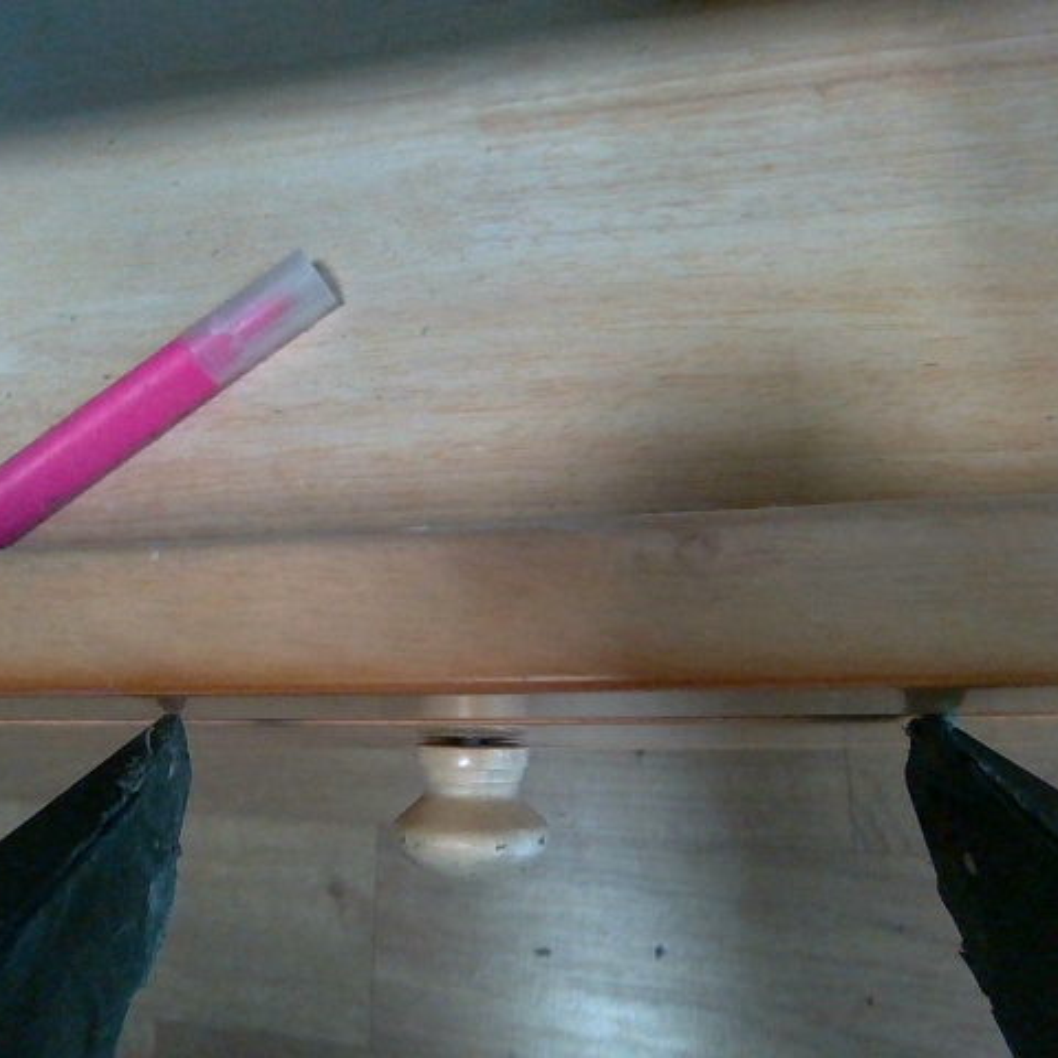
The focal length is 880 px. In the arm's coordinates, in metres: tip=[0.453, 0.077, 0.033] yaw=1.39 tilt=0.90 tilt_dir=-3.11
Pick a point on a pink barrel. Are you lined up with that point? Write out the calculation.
Pink barrel: at (40, 468)
Where the gripper would land if lowered vertically: (528, 737)
Offset right in the image ≈ -0.125 m
Offset up in the image ≈ 0.073 m
Image right, in the arm's axes = (cos(yaw), sin(yaw)) = (cos(1.39), sin(1.39)) = (0.180, 0.984)
Image up, in the arm's axes = (-sin(yaw), cos(yaw)) = (-0.984, 0.180)
Move = offset right × image right + offset up × image up = -0.125 × (0.180, 0.984) + 0.073 × (-0.984, 0.180) = (-0.094, -0.110) m
New position = tip + move = (0.453, 0.077) + (-0.094, -0.110) = (0.359, -0.033) m
Length of the move = √((-0.094)² + (-0.110)²) = 0.145 m
Lined up (within 0.02 m)? 0.145 ≥ 0.02, so no
